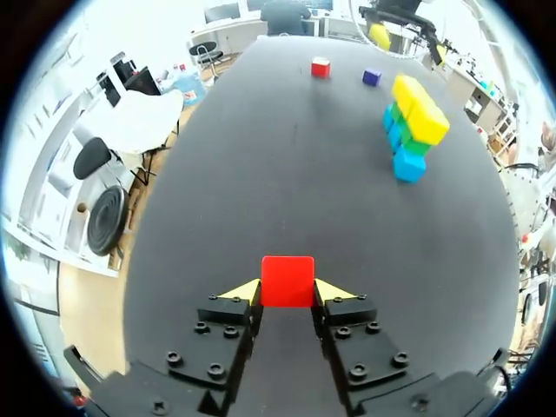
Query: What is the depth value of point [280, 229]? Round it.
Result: 0.17 m
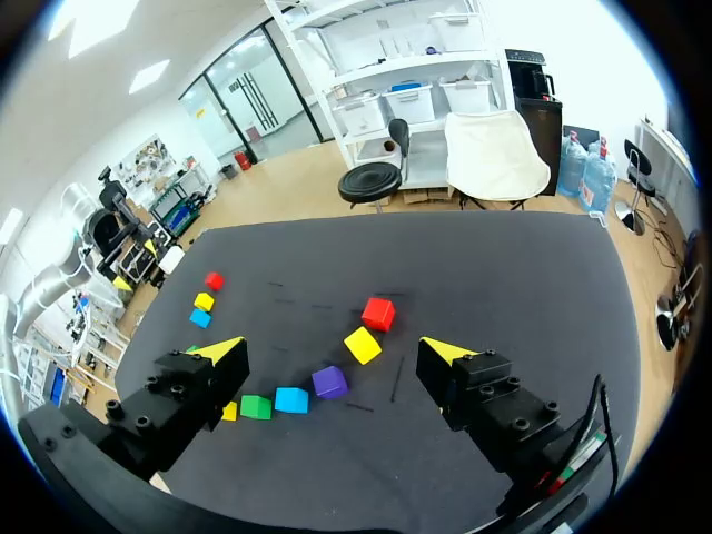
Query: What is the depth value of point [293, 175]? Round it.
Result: 2.96 m
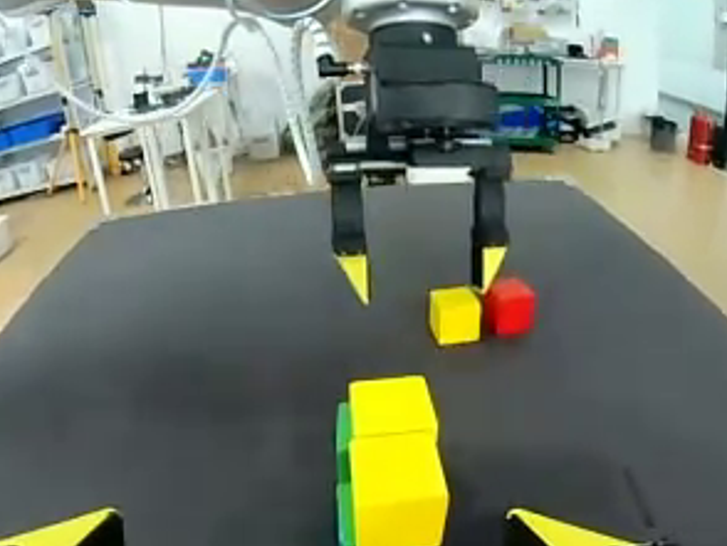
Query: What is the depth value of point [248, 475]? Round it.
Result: 0.27 m
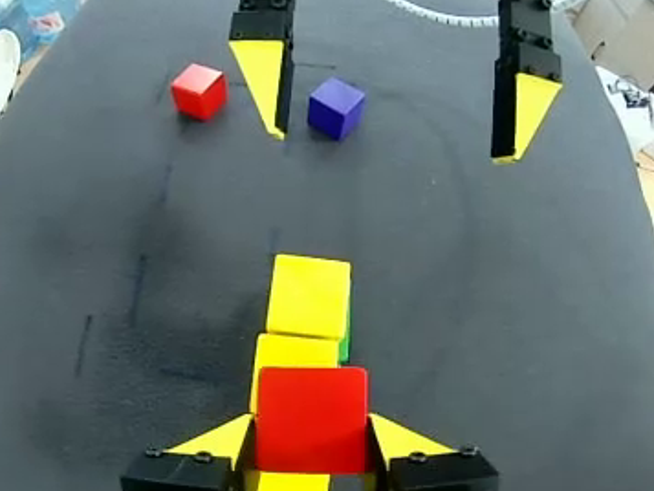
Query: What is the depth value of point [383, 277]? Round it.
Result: 0.25 m
